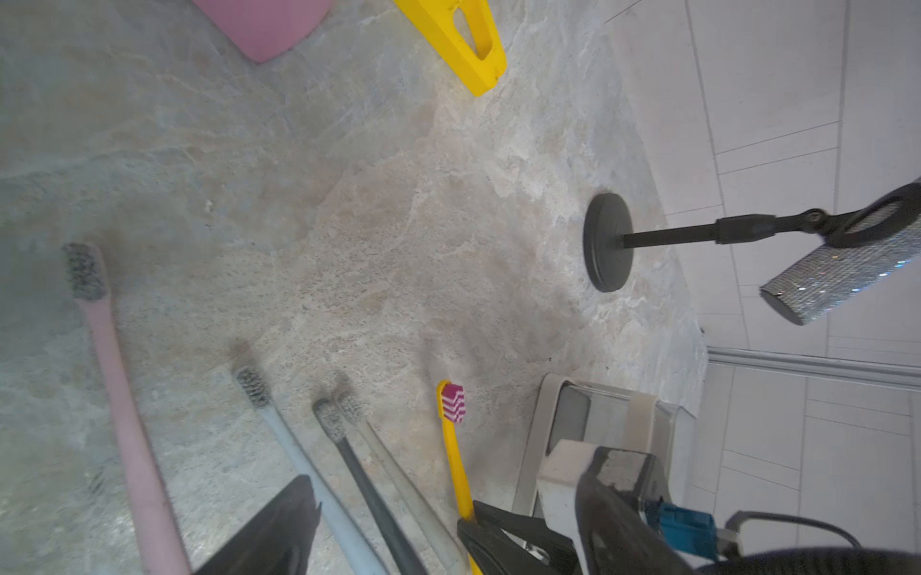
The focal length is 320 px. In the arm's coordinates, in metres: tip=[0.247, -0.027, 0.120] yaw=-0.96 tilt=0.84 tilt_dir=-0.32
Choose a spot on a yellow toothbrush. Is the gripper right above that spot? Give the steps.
Yellow toothbrush: pixel (452, 408)
Going straight down, the gripper lands at: (323, 405)
Offset right in the picture ≈ 0.087 m
Offset up in the picture ≈ -0.019 m
Picture right, in the arm's axes = (cos(yaw), sin(yaw)) = (cos(-0.96), sin(-0.96)) = (0.574, -0.819)
Picture up, in the arm's axes = (-sin(yaw), cos(yaw)) = (0.819, 0.574)
Move = offset right × picture right + offset up × picture up = 0.087 × (0.574, -0.819) + (-0.019) × (0.819, 0.574) = (0.034, -0.082) m
New position = tip + move = (0.247, -0.027) + (0.034, -0.082) = (0.281, -0.109) m
Distance to move = √(0.034² + (-0.082)²) = 0.089 m
Lined up (within 0.02 m)? 0.089 ≥ 0.02, so no
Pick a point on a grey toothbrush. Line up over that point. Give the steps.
Grey toothbrush: pixel (334, 511)
Going straight down, the gripper lands at: (323, 405)
Offset right in the picture ≈ 0.009 m
Offset up in the picture ≈ -0.060 m
Picture right, in the arm's axes = (cos(yaw), sin(yaw)) = (cos(-0.96), sin(-0.96)) = (0.574, -0.819)
Picture up, in the arm's axes = (-sin(yaw), cos(yaw)) = (0.819, 0.574)
Move = offset right × picture right + offset up × picture up = 0.009 × (0.574, -0.819) + (-0.060) × (0.819, 0.574) = (-0.044, -0.042) m
New position = tip + move = (0.247, -0.027) + (-0.044, -0.042) = (0.203, -0.069) m
Distance to move = √((-0.044)² + (-0.042)²) = 0.061 m
Lined up before the move (within 0.02 m)? 0.061 ≥ 0.02, so no
